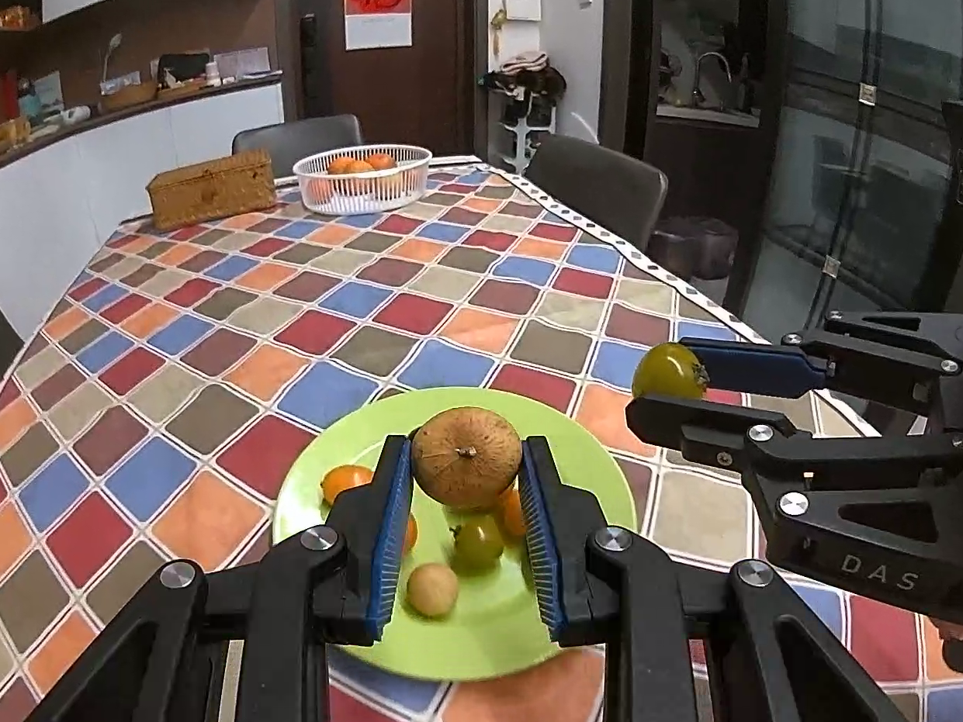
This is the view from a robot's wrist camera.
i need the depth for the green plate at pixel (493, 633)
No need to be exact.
21 cm.
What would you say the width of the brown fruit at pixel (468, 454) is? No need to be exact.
3 cm.
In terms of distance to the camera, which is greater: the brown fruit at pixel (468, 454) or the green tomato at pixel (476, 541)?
The green tomato.
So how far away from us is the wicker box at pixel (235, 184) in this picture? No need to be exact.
79 cm.
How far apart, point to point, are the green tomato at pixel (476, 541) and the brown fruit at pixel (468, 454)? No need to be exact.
16 cm.
